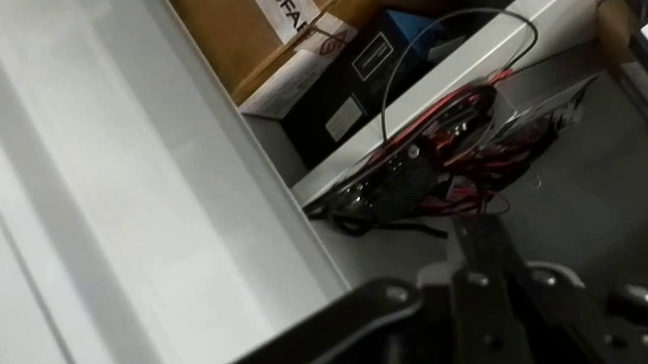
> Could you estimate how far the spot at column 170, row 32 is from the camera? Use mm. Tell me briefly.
The distance from the camera to the spot at column 170, row 32 is 545 mm.
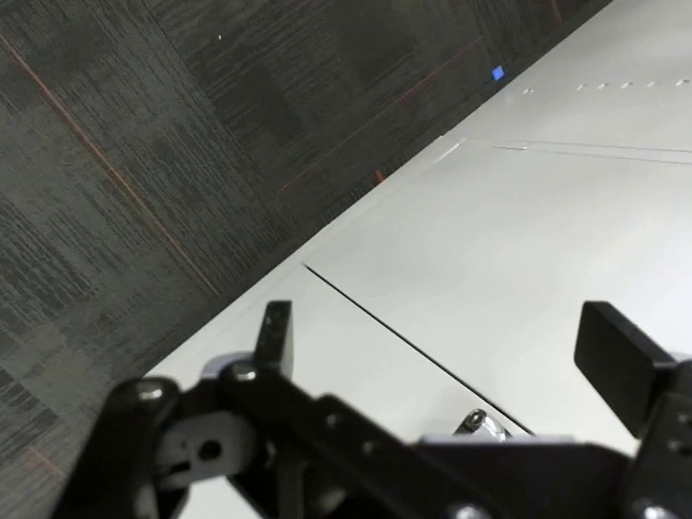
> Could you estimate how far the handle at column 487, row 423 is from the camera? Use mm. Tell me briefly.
The distance from the camera to the handle at column 487, row 423 is 502 mm.
